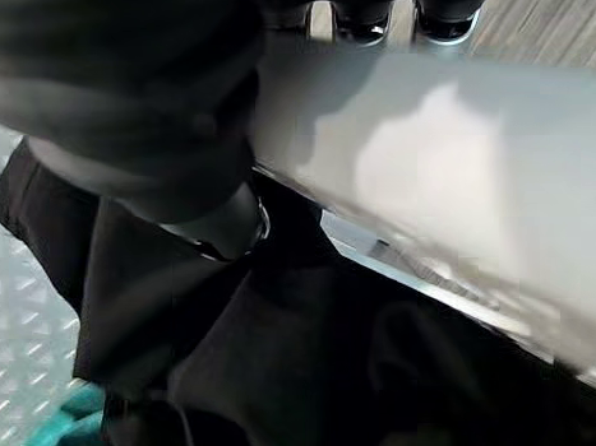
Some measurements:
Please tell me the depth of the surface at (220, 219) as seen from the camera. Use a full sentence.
Relative to the camera, the surface at (220, 219) sits at a depth of 0.095 metres.
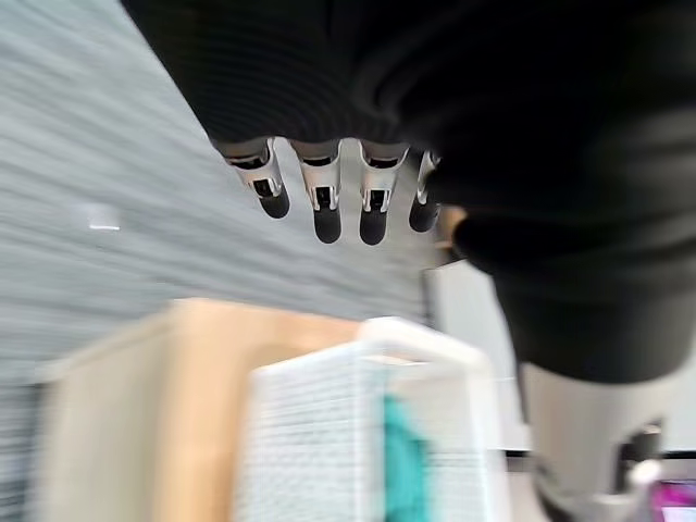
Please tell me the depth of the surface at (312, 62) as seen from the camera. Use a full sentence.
Relative to the camera, the surface at (312, 62) sits at a depth of 0.060 metres.
